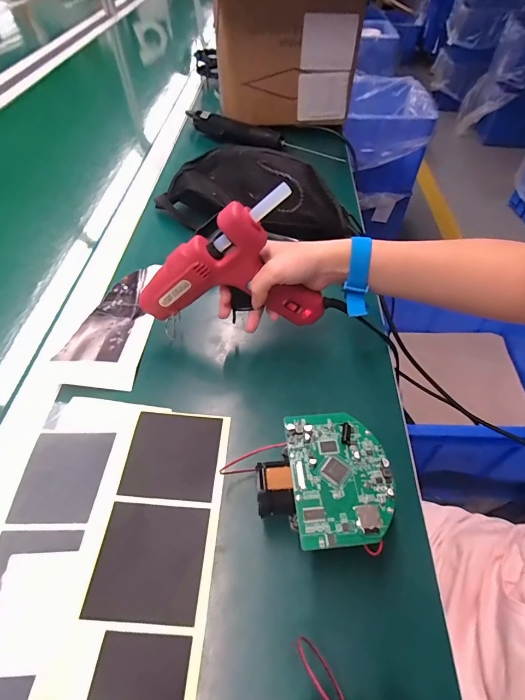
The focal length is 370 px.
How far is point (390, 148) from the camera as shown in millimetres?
1341

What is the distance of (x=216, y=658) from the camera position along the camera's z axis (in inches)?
9.64

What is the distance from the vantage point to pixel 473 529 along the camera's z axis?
42.5cm

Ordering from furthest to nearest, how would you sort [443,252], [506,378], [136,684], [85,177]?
[506,378] > [85,177] > [443,252] > [136,684]

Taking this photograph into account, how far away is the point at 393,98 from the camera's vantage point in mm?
1515

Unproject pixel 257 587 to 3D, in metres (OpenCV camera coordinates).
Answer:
(-0.004, 0.180, 0.277)

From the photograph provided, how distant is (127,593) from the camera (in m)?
0.265

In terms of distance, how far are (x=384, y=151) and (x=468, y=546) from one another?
1362mm

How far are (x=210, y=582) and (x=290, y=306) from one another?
0.251 meters

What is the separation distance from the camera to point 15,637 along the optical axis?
0.248 m

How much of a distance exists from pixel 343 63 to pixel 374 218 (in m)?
0.916

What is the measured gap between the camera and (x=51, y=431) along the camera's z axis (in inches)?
13.59

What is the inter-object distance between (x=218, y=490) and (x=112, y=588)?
0.329 feet

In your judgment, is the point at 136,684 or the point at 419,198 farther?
the point at 419,198

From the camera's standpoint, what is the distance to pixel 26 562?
0.906 feet

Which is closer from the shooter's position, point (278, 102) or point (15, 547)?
point (15, 547)

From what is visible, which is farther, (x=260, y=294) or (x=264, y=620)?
(x=260, y=294)

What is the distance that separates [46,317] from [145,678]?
383 millimetres

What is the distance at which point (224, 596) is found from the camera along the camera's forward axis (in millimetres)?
269

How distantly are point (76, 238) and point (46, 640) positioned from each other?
1.601 ft

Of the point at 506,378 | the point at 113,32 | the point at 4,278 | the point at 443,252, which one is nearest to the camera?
the point at 443,252

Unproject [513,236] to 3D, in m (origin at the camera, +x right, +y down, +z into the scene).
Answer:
(1.563, -0.708, 2.290)

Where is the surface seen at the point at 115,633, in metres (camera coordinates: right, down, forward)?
(-0.100, 0.193, 0.251)
